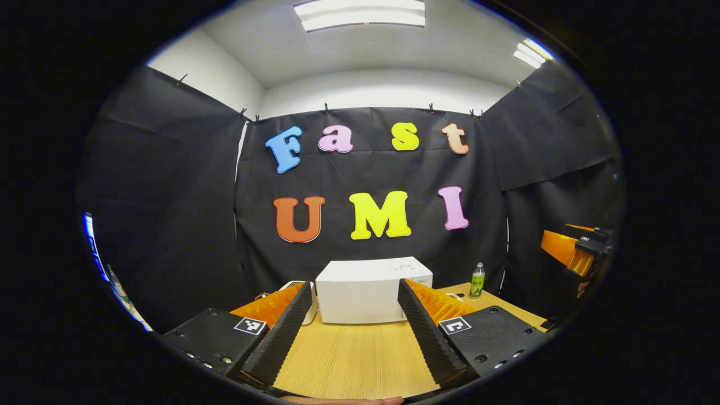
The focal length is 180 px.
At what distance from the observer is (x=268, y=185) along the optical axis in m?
1.040

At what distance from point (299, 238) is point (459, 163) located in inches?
45.93

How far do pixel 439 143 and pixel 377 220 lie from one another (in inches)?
29.15

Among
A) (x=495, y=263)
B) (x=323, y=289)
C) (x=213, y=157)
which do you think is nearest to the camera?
(x=323, y=289)

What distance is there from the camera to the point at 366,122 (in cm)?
112.2

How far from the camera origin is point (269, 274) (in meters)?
0.952

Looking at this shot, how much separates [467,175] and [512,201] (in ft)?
1.310

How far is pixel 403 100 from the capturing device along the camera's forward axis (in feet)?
5.391

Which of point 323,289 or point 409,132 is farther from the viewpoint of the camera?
point 409,132

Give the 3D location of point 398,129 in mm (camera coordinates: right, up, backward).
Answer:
(272, 596, -1114)

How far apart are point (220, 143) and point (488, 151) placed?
6.211 feet

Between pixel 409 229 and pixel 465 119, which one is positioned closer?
pixel 409 229

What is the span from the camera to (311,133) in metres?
1.106

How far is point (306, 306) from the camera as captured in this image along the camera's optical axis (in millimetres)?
121

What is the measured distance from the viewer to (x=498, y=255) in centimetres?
92.4

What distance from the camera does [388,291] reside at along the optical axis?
1.743ft

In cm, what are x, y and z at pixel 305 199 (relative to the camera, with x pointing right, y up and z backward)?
(-31.8, 4.1, -103.8)
